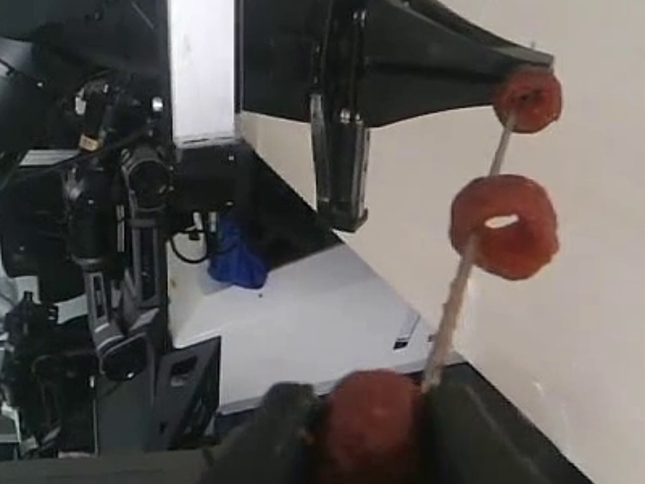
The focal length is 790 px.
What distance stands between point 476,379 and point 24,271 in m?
2.077

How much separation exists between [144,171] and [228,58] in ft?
2.796

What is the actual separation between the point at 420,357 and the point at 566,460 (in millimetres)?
999

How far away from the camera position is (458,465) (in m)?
0.092

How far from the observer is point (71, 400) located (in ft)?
6.138

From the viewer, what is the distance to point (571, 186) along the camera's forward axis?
498 millimetres

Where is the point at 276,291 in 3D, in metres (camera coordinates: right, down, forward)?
(-0.080, 0.086, 1.404)

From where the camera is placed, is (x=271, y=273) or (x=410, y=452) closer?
(x=410, y=452)

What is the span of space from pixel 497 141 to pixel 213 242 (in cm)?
79.8

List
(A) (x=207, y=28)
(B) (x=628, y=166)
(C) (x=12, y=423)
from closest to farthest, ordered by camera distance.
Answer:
(A) (x=207, y=28) → (B) (x=628, y=166) → (C) (x=12, y=423)

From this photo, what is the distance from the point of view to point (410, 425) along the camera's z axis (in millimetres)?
104

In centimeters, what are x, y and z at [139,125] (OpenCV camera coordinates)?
(-25.8, -16.6, 114.1)

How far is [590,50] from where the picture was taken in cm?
47.1

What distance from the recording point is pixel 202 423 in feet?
4.632

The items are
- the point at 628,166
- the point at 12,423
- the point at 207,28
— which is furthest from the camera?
the point at 12,423

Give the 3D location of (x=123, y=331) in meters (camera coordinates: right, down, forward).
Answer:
(-0.292, 0.131, 1.195)

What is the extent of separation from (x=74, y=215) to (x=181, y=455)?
66.9cm

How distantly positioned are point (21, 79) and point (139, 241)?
0.821 m

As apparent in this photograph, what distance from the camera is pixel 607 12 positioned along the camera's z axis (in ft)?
1.498

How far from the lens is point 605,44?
46.0 cm

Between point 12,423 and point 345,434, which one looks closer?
point 345,434

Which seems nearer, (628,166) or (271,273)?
(628,166)

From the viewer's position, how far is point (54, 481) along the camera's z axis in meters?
0.517
